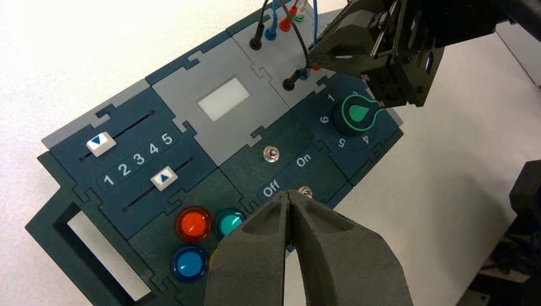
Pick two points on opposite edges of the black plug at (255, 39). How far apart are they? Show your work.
Real size: about 2.8 cm
Edge pixels: (254, 50), (259, 23)
Apparent size = sqrt((259 - 254)^2 + (50 - 23)^2) = 27 px
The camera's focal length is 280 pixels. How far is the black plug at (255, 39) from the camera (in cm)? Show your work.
Distance from the camera = focal length * real size / apparent size = 280 * 2.8 / 27 = 29.0 cm
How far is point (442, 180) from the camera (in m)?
0.446
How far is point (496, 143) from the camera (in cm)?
49.7
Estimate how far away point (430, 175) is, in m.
0.440
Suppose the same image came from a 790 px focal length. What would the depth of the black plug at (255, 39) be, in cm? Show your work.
Distance from the camera = focal length * real size / apparent size = 790 * 2.8 / 27 = 81.9 cm
